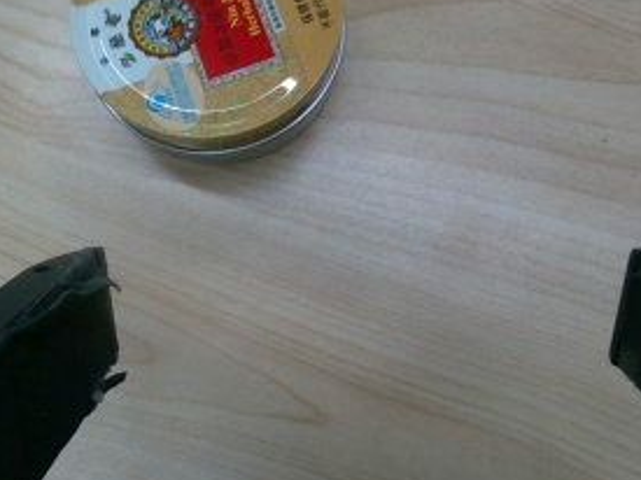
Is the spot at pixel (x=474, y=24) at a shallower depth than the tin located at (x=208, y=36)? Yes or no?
No
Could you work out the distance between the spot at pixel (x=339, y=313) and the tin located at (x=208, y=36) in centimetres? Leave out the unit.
8.0
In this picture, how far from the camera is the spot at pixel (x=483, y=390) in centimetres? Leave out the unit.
13.8
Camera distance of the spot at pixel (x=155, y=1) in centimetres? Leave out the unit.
12.7
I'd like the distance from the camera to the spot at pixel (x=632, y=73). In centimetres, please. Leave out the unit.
15.1
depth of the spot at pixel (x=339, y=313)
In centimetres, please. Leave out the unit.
14.1
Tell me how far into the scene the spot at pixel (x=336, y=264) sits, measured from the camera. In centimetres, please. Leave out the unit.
14.2
